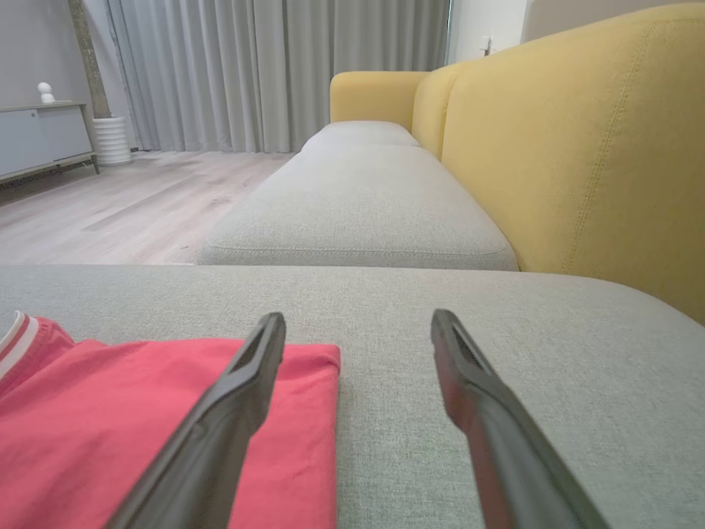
**Depth of the yellow backrest seen at x=617, y=147 from the viewer?**
Roughly 0.47 meters.

